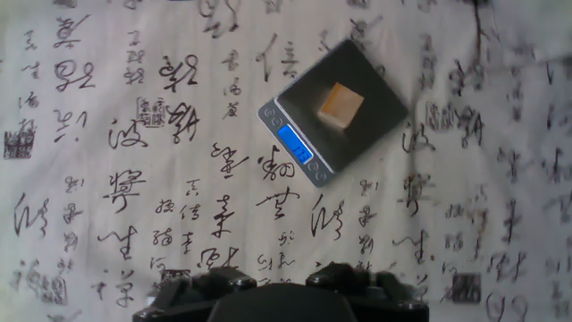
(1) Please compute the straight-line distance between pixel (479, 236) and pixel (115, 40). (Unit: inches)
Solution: about 17.1 inches
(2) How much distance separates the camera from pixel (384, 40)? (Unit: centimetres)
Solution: about 43.2 centimetres
